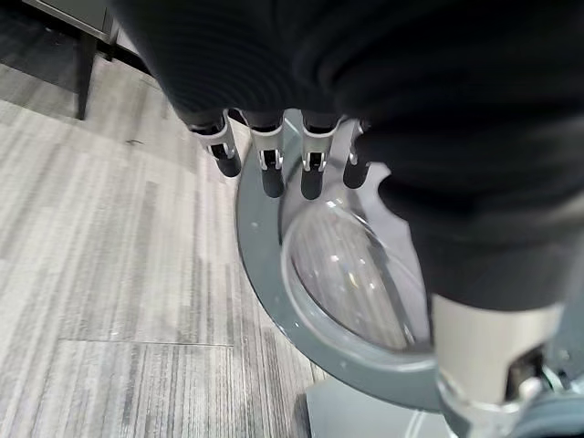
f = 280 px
Pixel (46, 140) is more remote from the camera than pixel (447, 75) by 56 cm.
The distance between the lens and pixel (80, 234) is 54 cm.
Measured from the camera, the farther of pixel (224, 313) and pixel (68, 388) is pixel (224, 313).
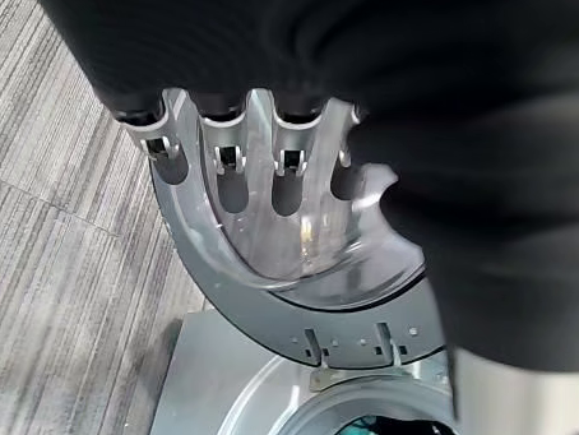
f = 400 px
Pixel (112, 302) is more remote from the camera than pixel (328, 328) by 19 cm.
The distance between the lens and pixel (447, 59) is 6 cm.
Measured from the camera, the farther of pixel (410, 14) and pixel (152, 366) is pixel (152, 366).
